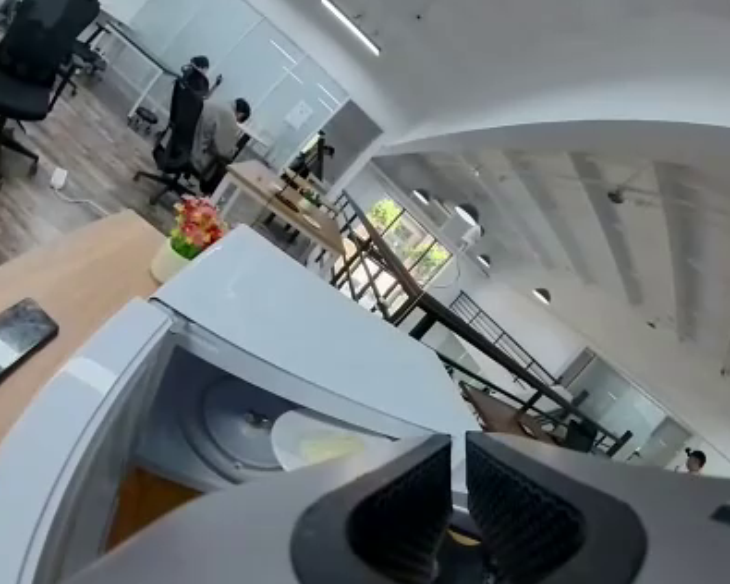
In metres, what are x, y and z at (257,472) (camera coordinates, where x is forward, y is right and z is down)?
(0.348, -0.156, 0.235)

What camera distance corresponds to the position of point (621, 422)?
3.899 m

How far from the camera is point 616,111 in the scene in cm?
76.0

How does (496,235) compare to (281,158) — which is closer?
(281,158)

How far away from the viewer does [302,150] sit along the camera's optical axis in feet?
16.036

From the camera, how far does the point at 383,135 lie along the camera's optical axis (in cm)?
495.0

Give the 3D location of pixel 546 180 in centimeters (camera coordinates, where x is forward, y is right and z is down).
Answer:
(361.0, 275.8, -184.3)

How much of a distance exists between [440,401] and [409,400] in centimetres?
8.0

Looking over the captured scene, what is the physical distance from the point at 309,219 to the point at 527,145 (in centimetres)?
163.5

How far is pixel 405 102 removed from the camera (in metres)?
4.549

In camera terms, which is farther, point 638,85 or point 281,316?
point 638,85

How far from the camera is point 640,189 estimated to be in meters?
2.056

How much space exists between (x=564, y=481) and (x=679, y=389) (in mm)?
6959

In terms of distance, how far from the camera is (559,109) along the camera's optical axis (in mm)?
1147

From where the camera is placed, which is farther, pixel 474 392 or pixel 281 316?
pixel 474 392

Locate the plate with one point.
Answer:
[324, 448]

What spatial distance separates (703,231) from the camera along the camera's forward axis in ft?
4.957

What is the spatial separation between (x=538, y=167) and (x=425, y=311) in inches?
149.64
